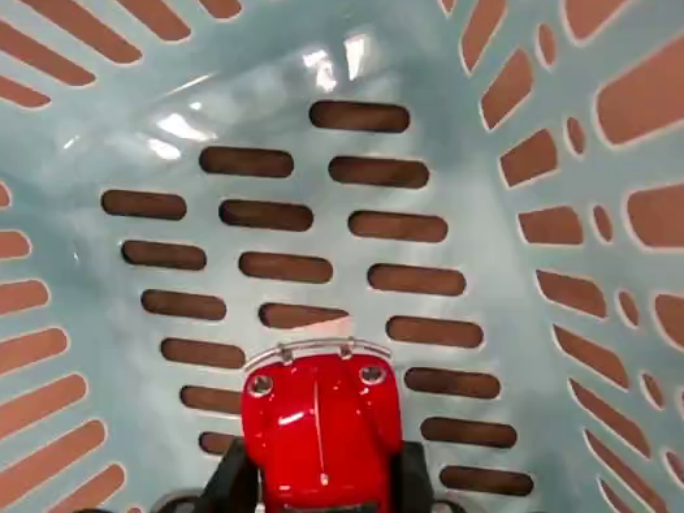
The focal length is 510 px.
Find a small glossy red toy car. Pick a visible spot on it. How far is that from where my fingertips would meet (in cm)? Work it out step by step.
Where the fingertips would meet: pixel (329, 465), depth ≈ 15.6 cm
Small glossy red toy car: pixel (320, 404), depth ≈ 13.2 cm
Forward = object depth - fingertip depth = 13.2 - 15.6 = -2.4 cm
Right of the fingertips ≈ -0.1 cm
Down from the fingertips ≈ -2.4 cm
Total distance = √(forward² + right² + down²) = √((-2.4)² + (-0.1)² + (-2.4)²) = 3.4 cm
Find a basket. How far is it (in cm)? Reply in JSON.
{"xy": [511, 176], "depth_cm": 16.0}
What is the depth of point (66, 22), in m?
0.147
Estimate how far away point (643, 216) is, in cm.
9.2
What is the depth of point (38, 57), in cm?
15.6
